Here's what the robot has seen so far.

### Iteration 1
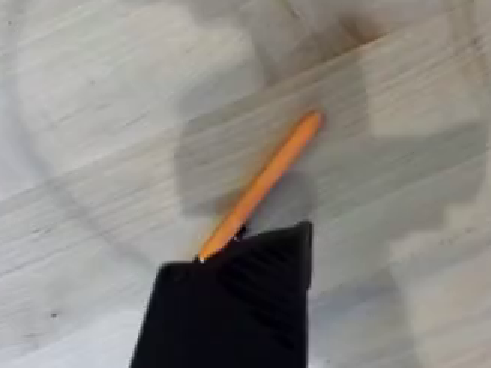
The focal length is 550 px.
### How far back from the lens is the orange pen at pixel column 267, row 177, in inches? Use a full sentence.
The z-distance from the camera to the orange pen at pixel column 267, row 177 is 12.6 inches.

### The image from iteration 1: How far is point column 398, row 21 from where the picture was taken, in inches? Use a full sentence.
Point column 398, row 21 sits 12.3 inches from the camera.


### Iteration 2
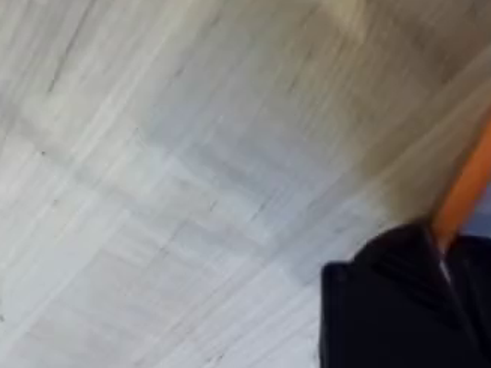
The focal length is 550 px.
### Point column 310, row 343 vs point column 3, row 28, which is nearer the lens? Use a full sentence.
Depth-wise, of point column 310, row 343 and point column 3, row 28, the nearer is point column 3, row 28.

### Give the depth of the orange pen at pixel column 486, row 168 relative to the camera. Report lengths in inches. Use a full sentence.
In camera coordinates, the orange pen at pixel column 486, row 168 has a depth of 6.9 inches.

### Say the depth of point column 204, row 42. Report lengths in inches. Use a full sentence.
The camera sees point column 204, row 42 at a depth of 6.8 inches.

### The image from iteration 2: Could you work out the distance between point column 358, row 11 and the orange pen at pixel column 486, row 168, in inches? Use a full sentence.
The actual distance between point column 358, row 11 and the orange pen at pixel column 486, row 168 is close to 2.6 inches.


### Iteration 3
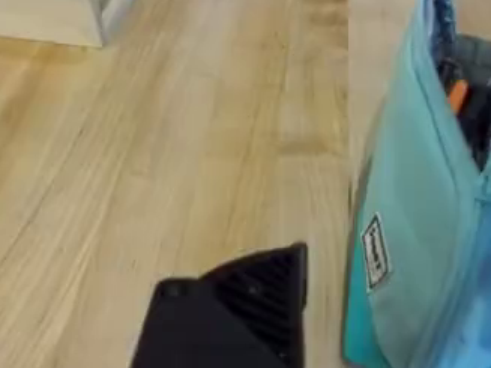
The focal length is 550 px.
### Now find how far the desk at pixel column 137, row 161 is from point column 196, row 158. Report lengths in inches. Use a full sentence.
Measured in 3D, the distance from point column 196, row 158 to the desk at pixel column 137, row 161 is 1.4 inches.

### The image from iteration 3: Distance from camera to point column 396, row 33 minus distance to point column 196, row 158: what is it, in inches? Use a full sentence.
The distance from the camera to point column 396, row 33 exceeds that to point column 196, row 158 by 3.4 inches.

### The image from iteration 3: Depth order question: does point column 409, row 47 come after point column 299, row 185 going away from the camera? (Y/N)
N

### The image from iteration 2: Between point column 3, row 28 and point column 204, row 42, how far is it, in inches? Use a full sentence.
The direct distance between point column 204, row 42 and point column 3, row 28 works out to 2.4 inches.

